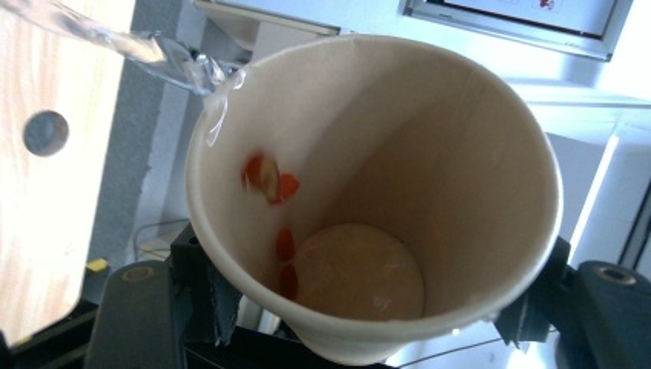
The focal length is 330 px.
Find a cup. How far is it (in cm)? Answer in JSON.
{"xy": [369, 191], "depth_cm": 15.3}
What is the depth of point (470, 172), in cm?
9.4
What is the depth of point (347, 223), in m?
0.17
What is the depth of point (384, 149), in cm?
12.8
